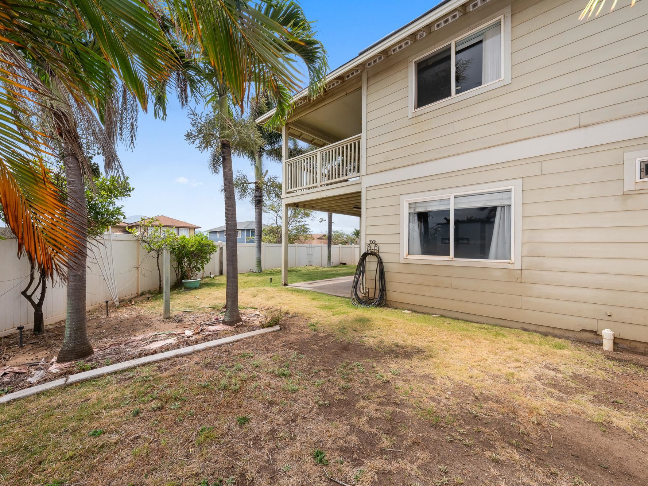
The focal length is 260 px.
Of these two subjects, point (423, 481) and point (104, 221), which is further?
point (104, 221)

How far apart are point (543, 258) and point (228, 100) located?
5.30 metres

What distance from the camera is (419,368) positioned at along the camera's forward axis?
2765mm

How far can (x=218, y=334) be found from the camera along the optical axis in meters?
3.77

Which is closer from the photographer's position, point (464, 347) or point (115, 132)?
point (115, 132)

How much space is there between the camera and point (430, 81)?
4.98 metres

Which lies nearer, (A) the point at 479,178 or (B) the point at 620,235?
(B) the point at 620,235

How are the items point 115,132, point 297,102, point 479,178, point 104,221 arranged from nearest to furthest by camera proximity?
point 115,132, point 479,178, point 104,221, point 297,102

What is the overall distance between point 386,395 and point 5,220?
287cm

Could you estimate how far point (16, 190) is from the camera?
4.62 ft

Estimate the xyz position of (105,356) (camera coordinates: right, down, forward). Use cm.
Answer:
(-256, 133, 300)

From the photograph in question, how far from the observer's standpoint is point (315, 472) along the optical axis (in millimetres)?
1470

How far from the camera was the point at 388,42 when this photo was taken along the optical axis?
5.05 m

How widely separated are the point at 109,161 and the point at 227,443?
2557mm

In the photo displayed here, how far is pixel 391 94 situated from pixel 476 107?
1784mm

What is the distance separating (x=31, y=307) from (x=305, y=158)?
6.39 metres

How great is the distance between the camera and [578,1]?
141 inches

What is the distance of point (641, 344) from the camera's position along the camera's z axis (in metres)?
3.14

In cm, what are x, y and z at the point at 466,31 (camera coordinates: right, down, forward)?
(242, -361, 444)

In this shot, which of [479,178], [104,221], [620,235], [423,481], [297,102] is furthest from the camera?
[297,102]

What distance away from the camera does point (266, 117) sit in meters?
7.30

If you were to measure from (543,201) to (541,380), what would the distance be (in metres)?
2.56

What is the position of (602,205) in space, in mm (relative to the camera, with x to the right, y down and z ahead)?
(3592, -486, 3376)
